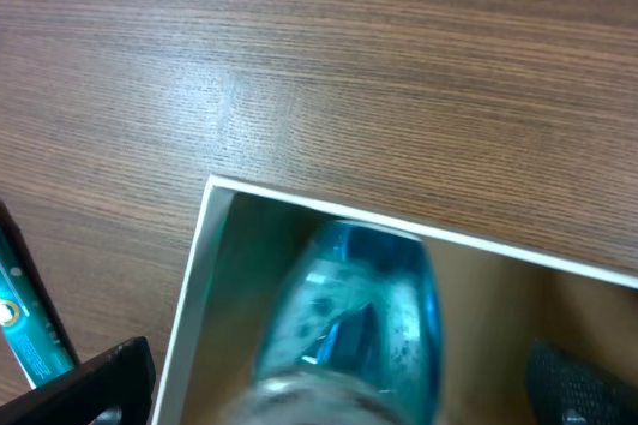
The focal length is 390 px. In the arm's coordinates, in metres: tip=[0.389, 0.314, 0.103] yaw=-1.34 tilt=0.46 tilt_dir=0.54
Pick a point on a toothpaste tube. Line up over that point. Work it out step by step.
Toothpaste tube: pixel (44, 359)
Going straight down, the gripper lands at: (381, 283)
Error right in the image ≈ -0.199 m
Error up in the image ≈ -0.051 m
Image right, in the arm's axes = (cos(yaw), sin(yaw)) = (cos(-1.34), sin(-1.34)) = (0.229, -0.973)
Image up, in the arm's axes = (-sin(yaw), cos(yaw)) = (0.973, 0.229)
Move = error right · image right + error up · image up = -0.199 · (0.229, -0.973) + (-0.051) · (0.973, 0.229) = (-0.095, 0.182) m
Target = tip + move = (0.389, 0.314) + (-0.095, 0.182) = (0.294, 0.496) m
Length of the move = √((-0.095)² + 0.182²) = 0.205 m
Lined up already (within 0.02 m)? 0.205 ≥ 0.02, so no
